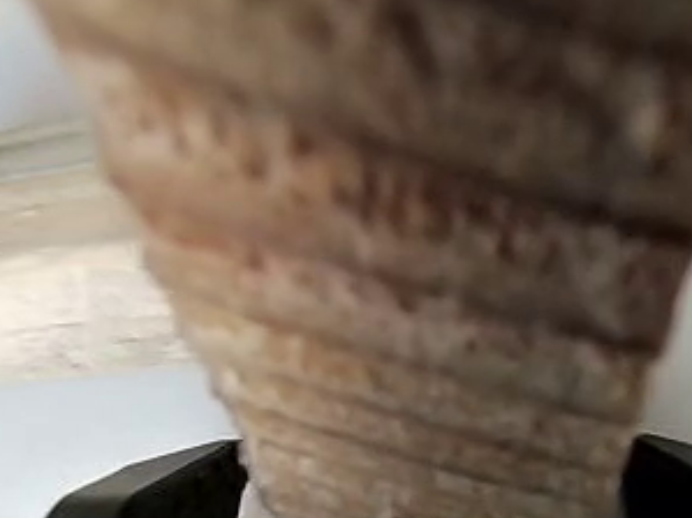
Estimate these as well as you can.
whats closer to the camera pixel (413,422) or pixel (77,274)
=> Pixel (413,422).
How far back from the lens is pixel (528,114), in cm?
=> 3.9 centimetres.
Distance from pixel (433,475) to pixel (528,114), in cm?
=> 3.2 centimetres.
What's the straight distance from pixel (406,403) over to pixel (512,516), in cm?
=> 1.6 centimetres.
